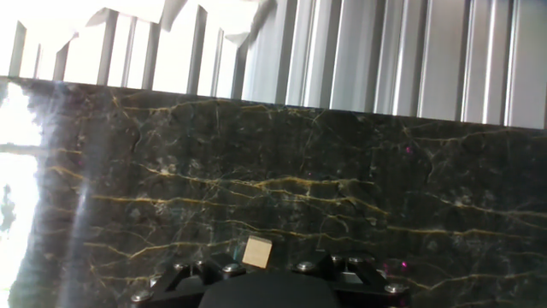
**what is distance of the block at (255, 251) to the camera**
Around 31.8 centimeters.

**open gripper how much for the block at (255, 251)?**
roughly 2.1 centimeters

